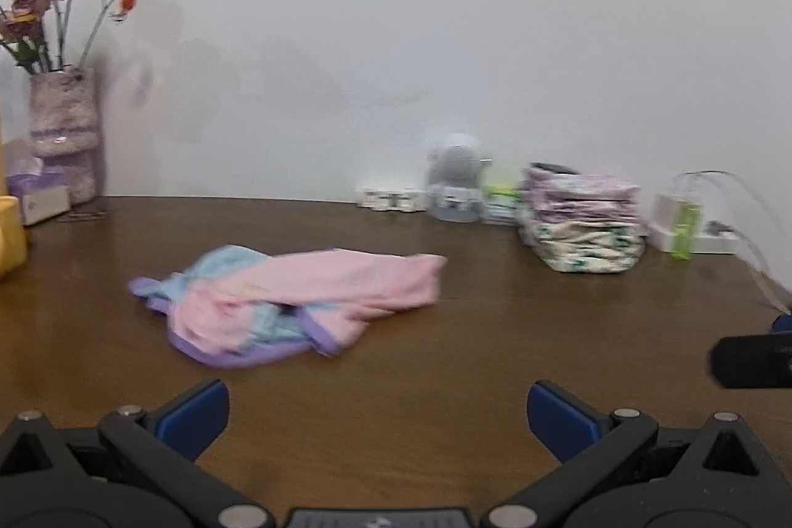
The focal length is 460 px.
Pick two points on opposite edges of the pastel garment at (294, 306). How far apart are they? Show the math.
True size ≈ 23.6 cm
Edge pixels: (150, 306), (416, 306)
Size in pixels = 416 - 150 = 266 px
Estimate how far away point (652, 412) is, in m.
0.282
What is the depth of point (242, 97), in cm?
69.8
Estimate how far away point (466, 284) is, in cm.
47.6
